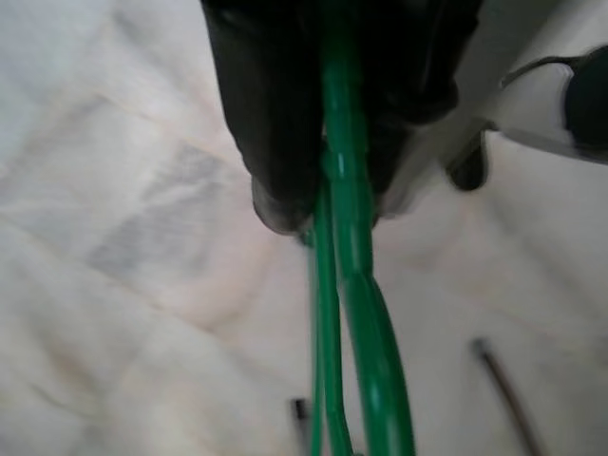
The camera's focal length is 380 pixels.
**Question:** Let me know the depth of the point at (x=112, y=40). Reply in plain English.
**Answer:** The camera sees the point at (x=112, y=40) at a depth of 58.2 cm.

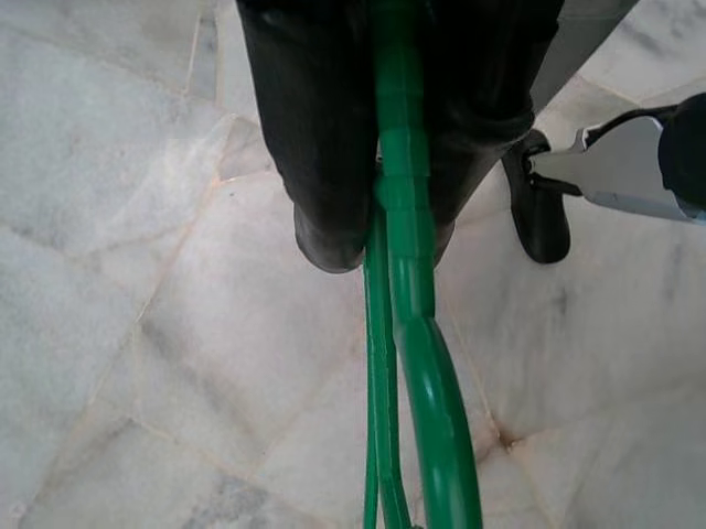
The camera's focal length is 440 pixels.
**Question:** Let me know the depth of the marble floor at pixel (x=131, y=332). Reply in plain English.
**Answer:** The camera sees the marble floor at pixel (x=131, y=332) at a depth of 59.7 cm.

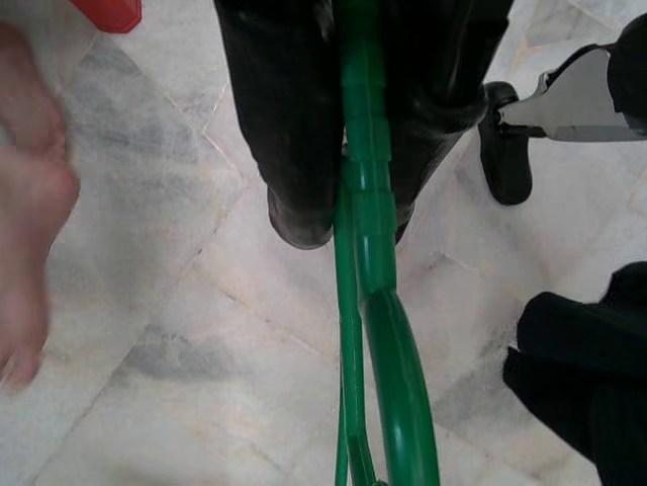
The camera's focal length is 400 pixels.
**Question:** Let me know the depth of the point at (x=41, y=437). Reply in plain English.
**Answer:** The camera sees the point at (x=41, y=437) at a depth of 63.5 cm.

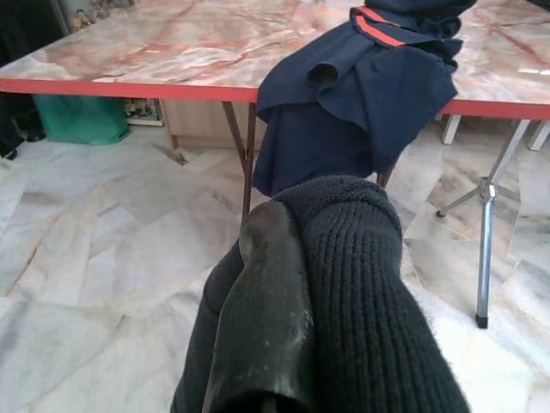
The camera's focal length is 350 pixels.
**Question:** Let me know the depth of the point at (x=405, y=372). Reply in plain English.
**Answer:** The camera sees the point at (x=405, y=372) at a depth of 6.7 cm.

